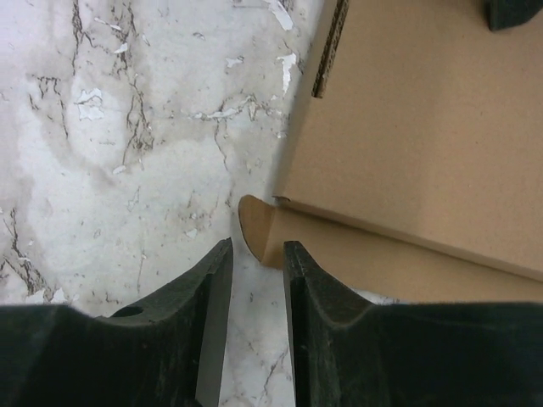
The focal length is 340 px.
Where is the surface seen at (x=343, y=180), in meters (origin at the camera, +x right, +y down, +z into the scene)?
(0.027, -0.010, 0.131)

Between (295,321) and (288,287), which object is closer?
(295,321)

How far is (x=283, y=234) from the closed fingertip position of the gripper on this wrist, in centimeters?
1.7

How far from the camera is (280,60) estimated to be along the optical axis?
0.160 metres

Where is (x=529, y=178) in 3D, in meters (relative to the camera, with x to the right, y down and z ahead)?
(0.107, -0.011, 0.138)

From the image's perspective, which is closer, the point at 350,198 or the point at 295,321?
the point at 295,321

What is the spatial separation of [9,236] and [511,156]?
222 mm

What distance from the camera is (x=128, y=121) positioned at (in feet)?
0.504

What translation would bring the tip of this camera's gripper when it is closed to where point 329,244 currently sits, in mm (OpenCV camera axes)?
(34, 1, 12)

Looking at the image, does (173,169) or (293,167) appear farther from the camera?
(173,169)

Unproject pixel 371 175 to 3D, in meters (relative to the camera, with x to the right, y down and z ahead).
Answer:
(0.039, -0.011, 0.131)

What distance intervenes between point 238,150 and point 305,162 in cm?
4.3

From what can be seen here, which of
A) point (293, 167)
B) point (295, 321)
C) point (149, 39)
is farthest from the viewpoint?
point (149, 39)

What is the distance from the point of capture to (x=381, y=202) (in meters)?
0.133

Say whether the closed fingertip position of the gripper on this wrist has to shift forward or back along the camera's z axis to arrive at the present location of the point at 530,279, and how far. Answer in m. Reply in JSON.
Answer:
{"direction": "forward", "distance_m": 0.019}

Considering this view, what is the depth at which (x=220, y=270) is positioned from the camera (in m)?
0.109

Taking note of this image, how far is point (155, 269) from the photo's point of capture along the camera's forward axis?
16.0cm

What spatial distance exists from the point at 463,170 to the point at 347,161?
49mm

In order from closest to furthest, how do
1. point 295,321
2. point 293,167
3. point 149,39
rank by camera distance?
point 295,321
point 293,167
point 149,39

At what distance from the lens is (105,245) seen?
156 mm

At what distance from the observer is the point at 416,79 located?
5.17 inches

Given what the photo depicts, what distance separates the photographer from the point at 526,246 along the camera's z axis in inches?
5.44

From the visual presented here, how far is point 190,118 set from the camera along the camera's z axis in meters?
0.157

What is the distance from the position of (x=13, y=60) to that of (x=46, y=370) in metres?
0.168

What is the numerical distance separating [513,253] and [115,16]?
20.2 cm

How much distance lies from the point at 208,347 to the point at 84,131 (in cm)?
11.8

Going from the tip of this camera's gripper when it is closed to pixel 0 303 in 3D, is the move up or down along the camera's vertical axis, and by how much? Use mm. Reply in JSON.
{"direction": "down", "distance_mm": 28}
